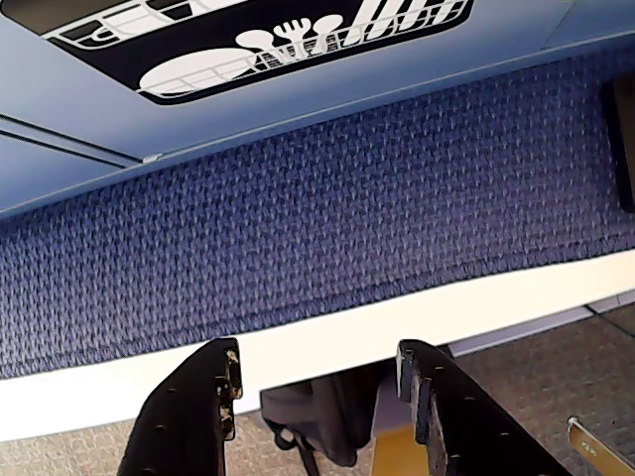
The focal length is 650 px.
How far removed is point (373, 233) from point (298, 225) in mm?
32

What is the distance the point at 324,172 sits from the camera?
27.2 cm

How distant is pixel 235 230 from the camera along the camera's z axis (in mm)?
273

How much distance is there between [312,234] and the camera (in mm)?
274

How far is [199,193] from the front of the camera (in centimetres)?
27.1

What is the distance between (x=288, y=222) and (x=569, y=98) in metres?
0.128

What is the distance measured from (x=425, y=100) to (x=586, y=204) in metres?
0.081

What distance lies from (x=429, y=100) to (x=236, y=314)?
121 millimetres

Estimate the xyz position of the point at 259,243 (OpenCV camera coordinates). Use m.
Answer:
(-0.034, 0.004, 0.274)

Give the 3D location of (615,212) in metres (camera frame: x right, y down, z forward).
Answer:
(0.116, -0.009, 0.268)

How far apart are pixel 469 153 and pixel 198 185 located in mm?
114

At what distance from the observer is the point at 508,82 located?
0.266 m

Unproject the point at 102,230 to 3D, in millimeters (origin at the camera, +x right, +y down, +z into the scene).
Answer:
(-100, -2, 270)

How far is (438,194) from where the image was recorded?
273 millimetres

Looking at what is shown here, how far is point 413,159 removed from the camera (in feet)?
0.891

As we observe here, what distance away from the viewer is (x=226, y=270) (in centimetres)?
27.4

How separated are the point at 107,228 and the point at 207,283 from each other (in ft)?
0.158

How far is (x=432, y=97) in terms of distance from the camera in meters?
0.269
